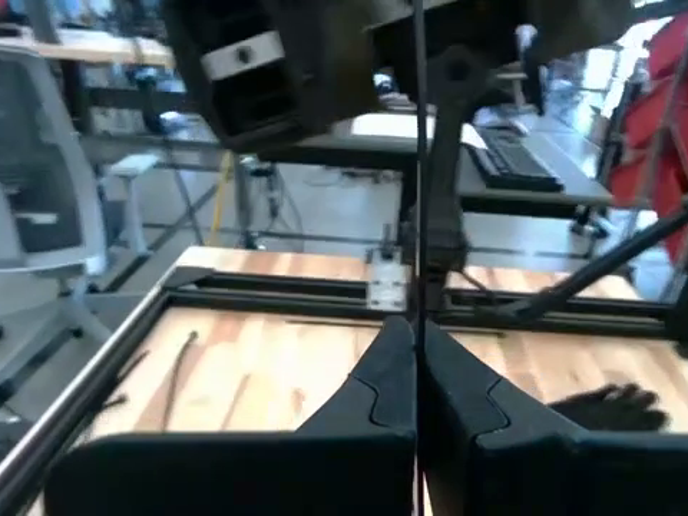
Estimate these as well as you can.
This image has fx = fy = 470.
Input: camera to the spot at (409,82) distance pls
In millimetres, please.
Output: Approx. 179 millimetres
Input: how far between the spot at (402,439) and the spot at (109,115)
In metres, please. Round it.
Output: Approx. 3.60 metres
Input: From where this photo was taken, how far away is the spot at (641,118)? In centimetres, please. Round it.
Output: Approx. 216 centimetres
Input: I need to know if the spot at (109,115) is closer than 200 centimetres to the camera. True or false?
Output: False
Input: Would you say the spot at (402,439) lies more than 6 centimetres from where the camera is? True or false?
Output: False
